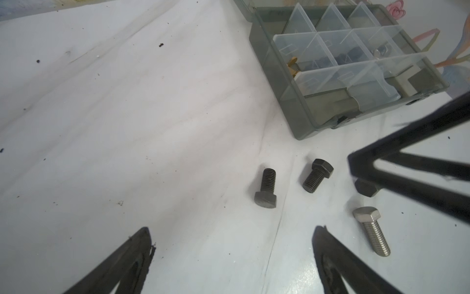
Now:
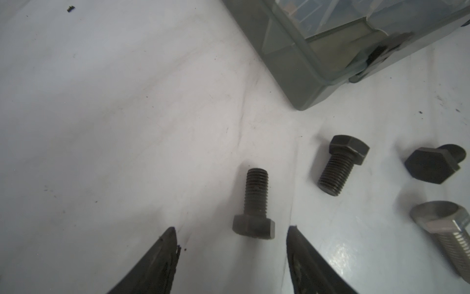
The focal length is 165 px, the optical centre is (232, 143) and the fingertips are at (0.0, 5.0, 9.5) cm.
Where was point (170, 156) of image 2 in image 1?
[219, 152]
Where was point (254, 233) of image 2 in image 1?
[267, 201]
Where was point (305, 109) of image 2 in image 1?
[301, 139]
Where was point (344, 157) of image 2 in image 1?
[319, 172]
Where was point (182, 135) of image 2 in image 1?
[227, 141]
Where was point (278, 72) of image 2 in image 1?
[287, 113]
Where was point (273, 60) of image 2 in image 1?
[286, 105]
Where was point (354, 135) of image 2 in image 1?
[327, 160]
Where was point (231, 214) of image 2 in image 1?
[253, 191]
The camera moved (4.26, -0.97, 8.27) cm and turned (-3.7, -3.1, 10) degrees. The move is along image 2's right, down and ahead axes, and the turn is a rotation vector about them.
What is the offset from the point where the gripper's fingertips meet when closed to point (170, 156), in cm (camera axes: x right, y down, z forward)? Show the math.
In image 1: (219, 152)
Lens distortion: small
With the camera's turn undone = (219, 152) rotated by (3.7, 3.1, -10) degrees = (229, 143)
Disparity in x = 229 − 170 = 59 px
Pixels from centre = 229 − 232 = -3 px
Depth = (focal length × move right − pixels from centre × move ahead) ÷ disparity = (165 × 4.26 − (-3) × 8.27) ÷ 59 = (702.9 − (-24.81)) ÷ 59 = 727.71 ÷ 59 = 12.3 cm
Right of the camera = (x − centre x) × depth ÷ focal length = (170 − 232) × 12.3 ÷ 165 = -4.6 cm
Down from the camera = (y − centre y) × depth ÷ focal length = (156 − 143) × 12.3 ÷ 165 = 1.0 cm
From the fingertips = (right, down, depth) − fingertips = (-4.6, 1.0, 12.3) − (0.0, 5.0, 9.5) = (-4.6, -4.0, 2.8) cm
Between the fingers? no
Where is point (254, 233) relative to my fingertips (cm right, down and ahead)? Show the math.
In image 1: (267, 201)
Lens distortion: small
With the camera's turn undone = (267, 201) rotated by (3.7, 3.1, -10) degrees = (284, 182)
Disparity in y = 182 − 233 = -51 px
Pixels from centre = 182 − 143 = 39 px
Depth = (focal length × move down − pixels from centre × move ahead) ÷ disparity = (165 × (-0.97) − 39 × 8.27) ÷ (-51) = (-160.05 − 322.53) ÷ (-51) = -482.58 ÷ (-51) = 9.5 cm
Right of the camera ≈ 1.2 cm
Down from the camera ≈ 4.9 cm
From the fingertips = (right, down, depth) − fingertips = (1.2, 4.9, 9.5) − (0.0, 5.0, 9.5) = (1.2, -0.1, 0.0) cm
Between the fingers? yes
